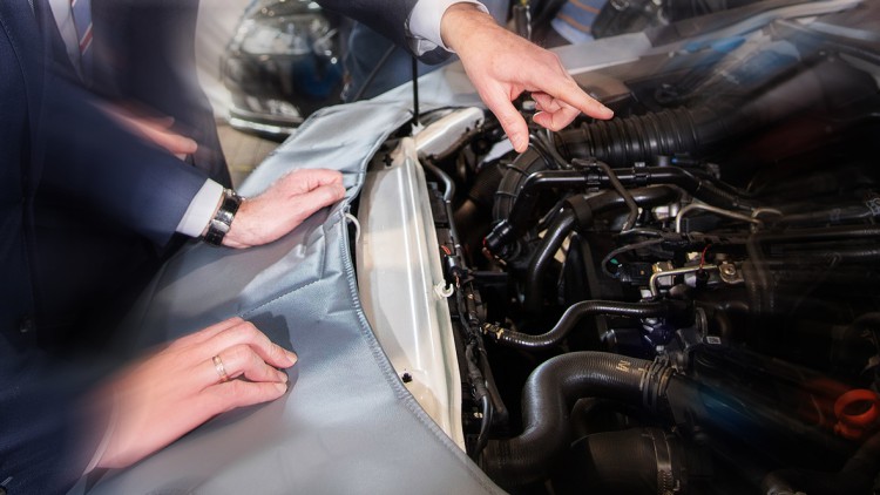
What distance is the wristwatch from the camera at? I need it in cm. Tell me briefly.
The distance between the lens and the wristwatch is 77.0 cm.
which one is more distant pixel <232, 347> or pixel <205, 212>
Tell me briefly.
Of pixel <232, 347> and pixel <205, 212>, the more remote from the camera is pixel <205, 212>.
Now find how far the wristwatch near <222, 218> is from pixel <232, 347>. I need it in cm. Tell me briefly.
The distance of pixel <232, 347> from the wristwatch near <222, 218> is about 21.8 cm.
